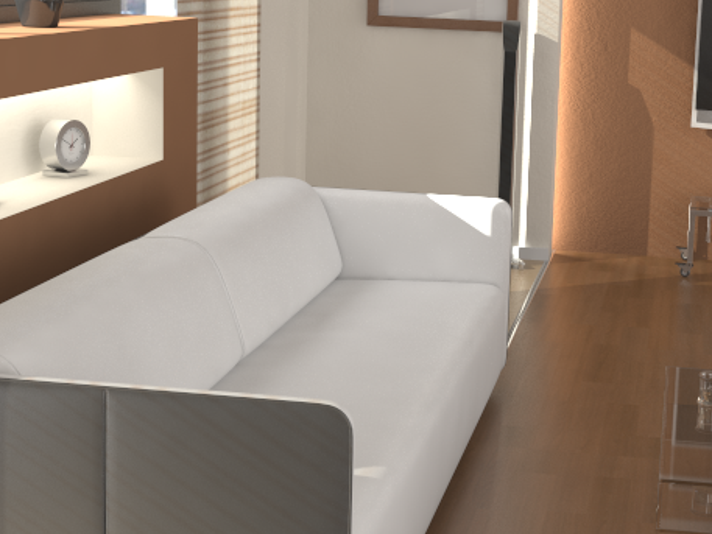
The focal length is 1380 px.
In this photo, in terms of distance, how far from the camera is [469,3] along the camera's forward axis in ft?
21.5

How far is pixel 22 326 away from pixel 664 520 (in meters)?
1.49

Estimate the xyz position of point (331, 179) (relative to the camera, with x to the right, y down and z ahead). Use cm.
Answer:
(-12, -43, 691)

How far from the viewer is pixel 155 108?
4777mm

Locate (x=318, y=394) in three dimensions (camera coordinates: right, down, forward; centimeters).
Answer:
(-9, 31, 347)

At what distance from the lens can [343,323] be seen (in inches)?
163

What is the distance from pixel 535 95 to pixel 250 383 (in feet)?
11.1

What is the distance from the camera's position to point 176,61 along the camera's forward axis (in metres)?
4.85

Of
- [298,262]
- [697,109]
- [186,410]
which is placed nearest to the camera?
[186,410]

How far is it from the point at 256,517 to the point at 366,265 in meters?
2.20

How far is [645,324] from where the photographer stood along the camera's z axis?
18.3 feet

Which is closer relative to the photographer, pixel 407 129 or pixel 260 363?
pixel 260 363

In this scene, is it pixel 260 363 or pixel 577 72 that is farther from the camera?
pixel 577 72

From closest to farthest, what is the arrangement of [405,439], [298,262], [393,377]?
[405,439] → [393,377] → [298,262]

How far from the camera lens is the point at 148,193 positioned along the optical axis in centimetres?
471

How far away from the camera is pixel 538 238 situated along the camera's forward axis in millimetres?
6721

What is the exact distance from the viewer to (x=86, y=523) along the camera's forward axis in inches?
105

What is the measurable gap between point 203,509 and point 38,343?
0.50 metres

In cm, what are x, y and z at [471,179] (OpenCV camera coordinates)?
(56, -43, 674)

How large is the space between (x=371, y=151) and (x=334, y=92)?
13.5 inches

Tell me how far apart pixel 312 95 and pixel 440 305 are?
2.74 metres

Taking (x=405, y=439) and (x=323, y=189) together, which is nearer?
(x=405, y=439)

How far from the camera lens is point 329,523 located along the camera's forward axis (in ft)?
8.41
